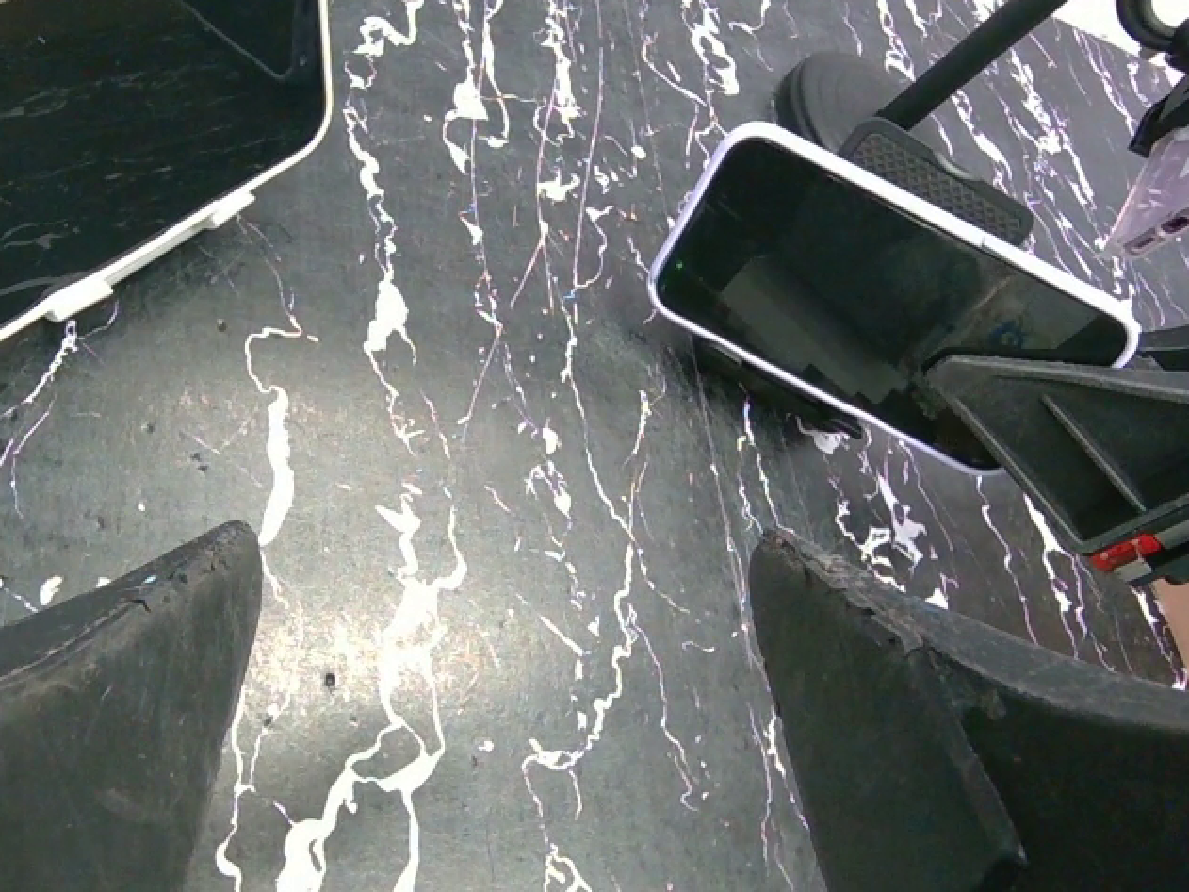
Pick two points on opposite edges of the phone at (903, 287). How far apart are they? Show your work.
Actual size ≈ 7.8 cm
Opposite edges: (842, 409), (942, 210)
Size in pixels = sqrt((942 - 842)^2 + (409 - 210)^2) = 223 px
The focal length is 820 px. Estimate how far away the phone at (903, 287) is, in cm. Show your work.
Distance from the camera = focal length * actual size / size in pixels = 820 * 7.8 / 223 = 28.7 cm
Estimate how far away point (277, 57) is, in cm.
21.7
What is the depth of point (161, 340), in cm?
23.4
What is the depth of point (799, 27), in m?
0.46
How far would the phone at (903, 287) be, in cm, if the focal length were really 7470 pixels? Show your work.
Distance from the camera = focal length * actual size / size in pixels = 7470 * 7.8 / 223 = 261.3 cm
